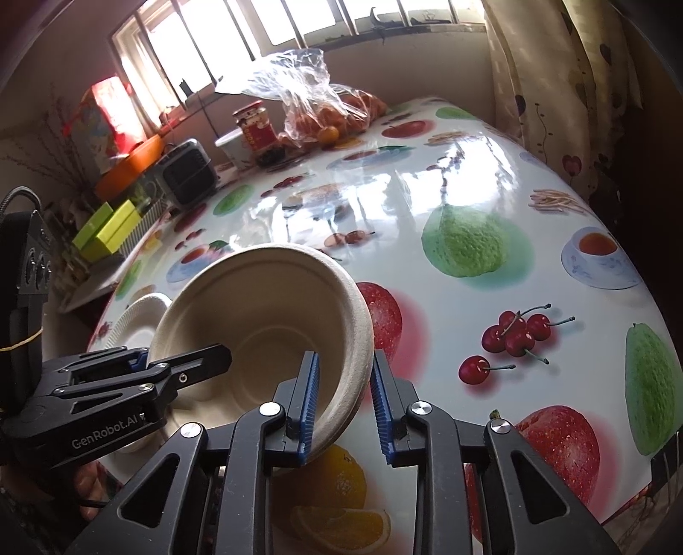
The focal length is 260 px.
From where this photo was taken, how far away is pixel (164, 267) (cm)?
35.3

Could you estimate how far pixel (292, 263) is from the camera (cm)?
15.2

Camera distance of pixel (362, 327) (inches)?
4.4

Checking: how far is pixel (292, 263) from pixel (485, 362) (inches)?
5.0

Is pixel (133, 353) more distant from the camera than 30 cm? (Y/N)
N

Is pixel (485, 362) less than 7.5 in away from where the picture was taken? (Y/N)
Y

